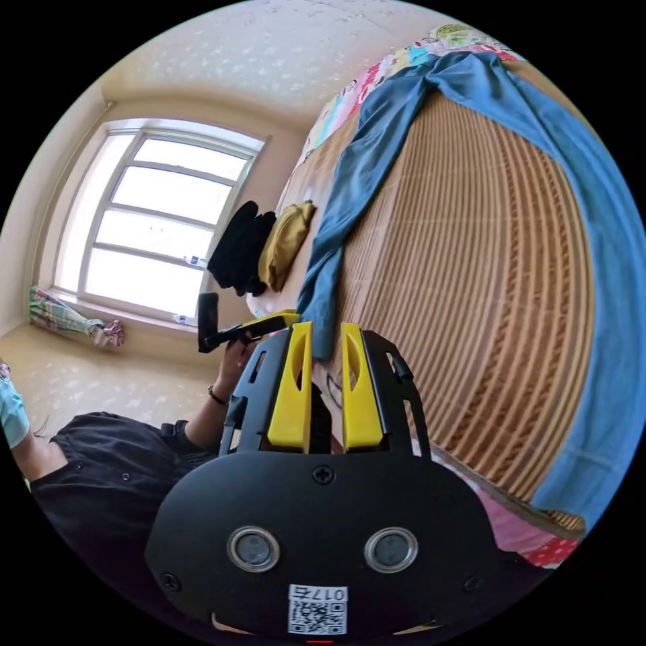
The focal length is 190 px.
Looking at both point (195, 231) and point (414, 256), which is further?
point (195, 231)

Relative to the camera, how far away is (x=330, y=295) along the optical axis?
0.321m

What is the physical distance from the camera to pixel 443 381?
15.8cm

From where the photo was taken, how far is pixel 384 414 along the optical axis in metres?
0.067

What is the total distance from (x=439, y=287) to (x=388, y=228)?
128 mm

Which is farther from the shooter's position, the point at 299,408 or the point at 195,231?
the point at 195,231

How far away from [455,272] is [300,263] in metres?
0.429

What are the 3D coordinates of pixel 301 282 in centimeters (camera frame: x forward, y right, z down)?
(48.0, -5.8, -12.3)

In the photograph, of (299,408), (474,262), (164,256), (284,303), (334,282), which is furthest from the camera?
(164,256)

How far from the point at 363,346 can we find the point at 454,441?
0.452 ft

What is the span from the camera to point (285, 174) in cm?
134.2

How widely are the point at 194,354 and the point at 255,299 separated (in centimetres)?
103.9

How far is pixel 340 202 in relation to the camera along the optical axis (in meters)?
0.361

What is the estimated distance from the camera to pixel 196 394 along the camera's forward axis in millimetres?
1194

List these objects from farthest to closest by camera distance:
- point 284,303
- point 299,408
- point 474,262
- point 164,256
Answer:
1. point 164,256
2. point 284,303
3. point 474,262
4. point 299,408

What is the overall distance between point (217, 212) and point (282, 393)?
199.7 centimetres

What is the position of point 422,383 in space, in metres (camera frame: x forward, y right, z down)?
(0.176, 0.102, 0.055)

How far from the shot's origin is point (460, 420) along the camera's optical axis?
0.434 feet

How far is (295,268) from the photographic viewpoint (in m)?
0.548

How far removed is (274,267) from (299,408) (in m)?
0.581

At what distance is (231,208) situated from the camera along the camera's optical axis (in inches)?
51.17

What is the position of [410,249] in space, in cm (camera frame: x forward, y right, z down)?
(21.6, 11.1, -10.4)

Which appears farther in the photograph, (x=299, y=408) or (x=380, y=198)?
(x=380, y=198)
